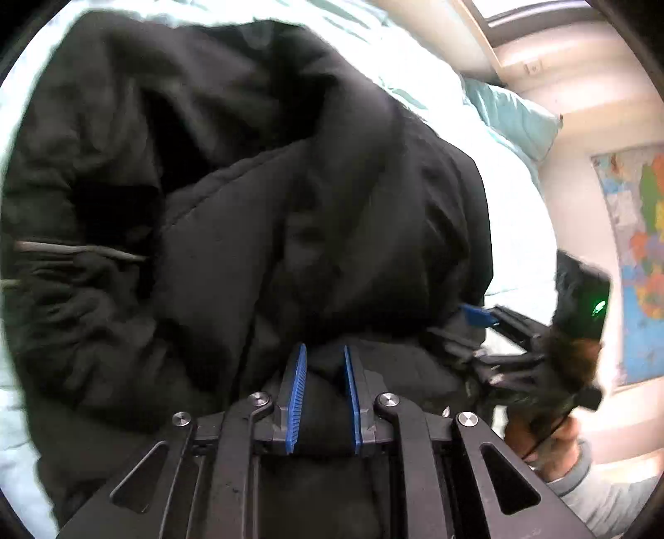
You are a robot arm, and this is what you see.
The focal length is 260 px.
How far away does the pale bed at (515, 232) sit from the point where this was shot?
1) 104.3 cm
2) 49.8 cm
3) 218.4 cm
-> 2
Figure out whether pixel (393, 72) or the teal pillow at (515, 112) is nearer the camera.
1) the teal pillow at (515, 112)
2) pixel (393, 72)
-> 2
How much farther from the camera is pixel (499, 108) than pixel (338, 127)?
1) 127.3 cm
2) 43.0 cm
3) 74.0 cm
4) 25.0 cm
-> 2
Work out how far pixel (488, 303) is from the camera's viewpoint.
1) 24.5 cm
2) 43.7 cm
-> 2
How far does the camera sit from pixel (386, 67)?
1) 31.9 cm
2) 20.5 cm
-> 1
